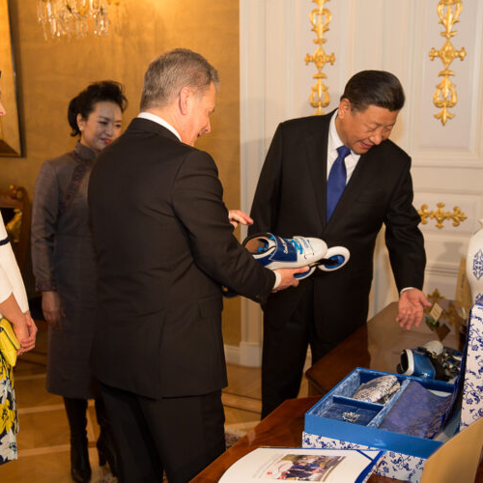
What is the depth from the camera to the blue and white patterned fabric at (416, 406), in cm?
136.7
